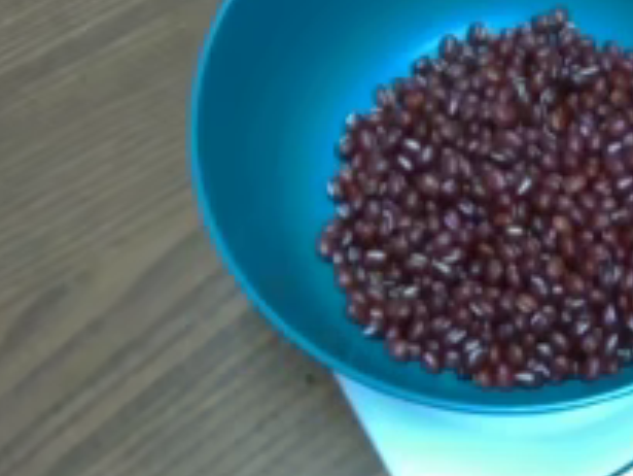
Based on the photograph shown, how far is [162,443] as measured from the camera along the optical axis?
35.8 centimetres

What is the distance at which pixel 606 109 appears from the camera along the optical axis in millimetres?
307

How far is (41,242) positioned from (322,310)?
0.140 m

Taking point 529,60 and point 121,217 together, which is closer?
point 529,60

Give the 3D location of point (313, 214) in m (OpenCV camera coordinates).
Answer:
(0.000, -0.007, 0.324)

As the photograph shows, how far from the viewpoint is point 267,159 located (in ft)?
1.018

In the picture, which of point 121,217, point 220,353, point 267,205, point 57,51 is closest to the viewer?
point 267,205

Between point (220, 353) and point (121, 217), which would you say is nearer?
point (220, 353)

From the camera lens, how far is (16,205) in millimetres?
408

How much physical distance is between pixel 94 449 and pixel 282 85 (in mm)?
141

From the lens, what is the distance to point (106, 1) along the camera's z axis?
17.20 inches

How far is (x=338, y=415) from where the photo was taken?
347 mm

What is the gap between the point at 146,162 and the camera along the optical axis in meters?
0.403

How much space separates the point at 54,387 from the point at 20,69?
131mm

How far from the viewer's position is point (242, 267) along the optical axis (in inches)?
10.39

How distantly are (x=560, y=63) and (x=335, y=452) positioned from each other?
0.149 metres

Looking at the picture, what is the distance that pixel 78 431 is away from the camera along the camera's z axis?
1.203 feet

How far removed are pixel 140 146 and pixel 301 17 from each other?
11.6cm

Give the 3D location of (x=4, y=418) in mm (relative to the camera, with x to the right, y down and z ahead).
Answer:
(-102, 62, 375)

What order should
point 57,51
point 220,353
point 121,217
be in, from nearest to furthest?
point 220,353, point 121,217, point 57,51

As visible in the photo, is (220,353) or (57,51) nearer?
(220,353)

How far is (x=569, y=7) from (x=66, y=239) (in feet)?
0.653

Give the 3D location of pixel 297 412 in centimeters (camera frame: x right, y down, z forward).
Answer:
(-0.5, 5.9, 35.0)
